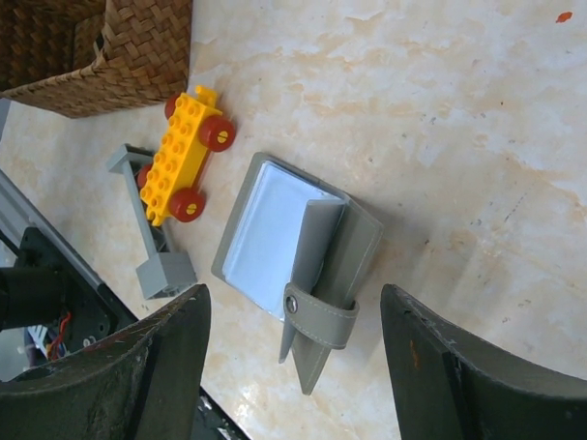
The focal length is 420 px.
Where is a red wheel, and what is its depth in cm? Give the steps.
Pixel: (217, 132)
Endpoints: (203, 121), (230, 144)
Size in pixels = √((230 − 203)² + (144 − 121)²) = 35 px
True size ≈ 2.7 cm
Distance = focal length × true size / size in pixels = 420 × 2.7 / 35 = 32.4 cm
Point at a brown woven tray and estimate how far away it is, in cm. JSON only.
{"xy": [51, 89], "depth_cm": 35.9}
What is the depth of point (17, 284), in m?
0.40
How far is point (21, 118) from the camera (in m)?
0.53
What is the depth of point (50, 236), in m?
0.48
